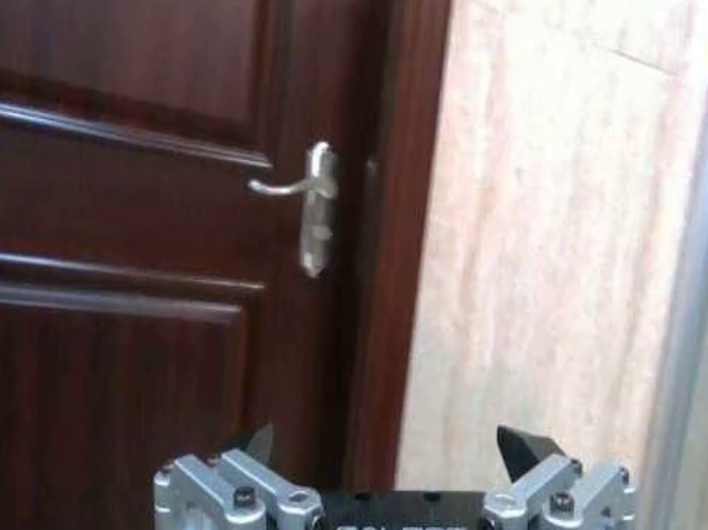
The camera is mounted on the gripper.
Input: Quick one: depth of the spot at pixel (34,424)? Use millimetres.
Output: about 638 mm
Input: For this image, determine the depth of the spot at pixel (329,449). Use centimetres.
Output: about 73.9 cm
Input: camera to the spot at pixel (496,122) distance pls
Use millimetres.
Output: about 700 mm
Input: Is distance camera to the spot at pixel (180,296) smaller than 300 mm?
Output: no
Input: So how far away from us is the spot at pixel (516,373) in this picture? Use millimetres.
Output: about 754 mm
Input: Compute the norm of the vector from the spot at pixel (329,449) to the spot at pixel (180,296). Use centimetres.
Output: about 28.2 cm
